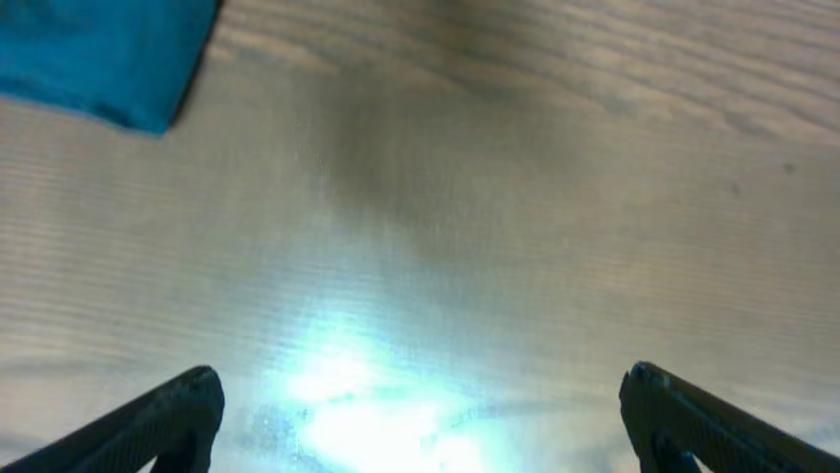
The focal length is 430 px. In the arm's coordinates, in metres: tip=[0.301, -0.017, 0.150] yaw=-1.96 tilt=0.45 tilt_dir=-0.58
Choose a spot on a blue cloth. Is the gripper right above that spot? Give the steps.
Blue cloth: pixel (97, 54)
Going straight down, the gripper lands at: (397, 290)
Error right in the picture ≈ -0.141 m
Error up in the picture ≈ 0.115 m
Picture right, in the arm's axes = (cos(yaw), sin(yaw)) = (cos(-1.96), sin(-1.96)) = (-0.379, -0.925)
Picture up, in the arm's axes = (-sin(yaw), cos(yaw)) = (0.925, -0.379)
Move = error right × picture right + error up × picture up = -0.141 × (-0.379, -0.925) + 0.115 × (0.925, -0.379) = (0.160, 0.087) m
New position = tip + move = (0.301, -0.017) + (0.160, 0.087) = (0.461, 0.070) m
Distance to move = √(0.160² + 0.087²) = 0.182 m
Lined up (within 0.02 m)? 0.182 ≥ 0.02, so no
